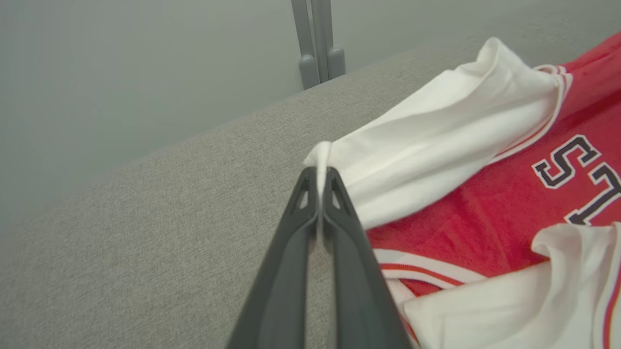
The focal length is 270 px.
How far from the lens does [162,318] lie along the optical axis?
17.1cm

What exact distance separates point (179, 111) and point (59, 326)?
446mm

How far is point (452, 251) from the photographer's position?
0.170 m

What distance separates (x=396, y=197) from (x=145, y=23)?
0.486 metres

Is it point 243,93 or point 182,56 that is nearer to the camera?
point 182,56

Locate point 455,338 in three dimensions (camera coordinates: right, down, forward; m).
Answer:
(0.077, 0.087, 0.142)

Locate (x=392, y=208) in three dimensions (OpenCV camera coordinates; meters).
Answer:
(0.044, 0.018, 0.143)

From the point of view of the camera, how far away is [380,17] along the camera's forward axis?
1.847ft

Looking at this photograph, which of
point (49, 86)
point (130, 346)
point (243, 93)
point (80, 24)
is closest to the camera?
point (130, 346)

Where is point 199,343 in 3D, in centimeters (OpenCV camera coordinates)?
(-6.6, 10.1, 16.0)

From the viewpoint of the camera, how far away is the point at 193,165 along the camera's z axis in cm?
25.6

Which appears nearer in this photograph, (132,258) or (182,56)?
(132,258)

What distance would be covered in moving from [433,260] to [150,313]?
18.6 cm

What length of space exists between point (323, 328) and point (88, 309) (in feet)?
0.542

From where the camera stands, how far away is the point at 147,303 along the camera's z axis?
0.585 ft

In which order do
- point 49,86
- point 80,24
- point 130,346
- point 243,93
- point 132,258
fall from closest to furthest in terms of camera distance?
1. point 130,346
2. point 132,258
3. point 80,24
4. point 49,86
5. point 243,93

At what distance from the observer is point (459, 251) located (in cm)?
17.0

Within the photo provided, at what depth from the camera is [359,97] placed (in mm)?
282

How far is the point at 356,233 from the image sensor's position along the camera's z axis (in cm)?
7.6

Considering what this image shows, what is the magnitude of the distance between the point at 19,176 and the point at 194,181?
1.742 feet

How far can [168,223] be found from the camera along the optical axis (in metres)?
0.215

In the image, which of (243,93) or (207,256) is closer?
(207,256)

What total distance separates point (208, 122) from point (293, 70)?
224 millimetres
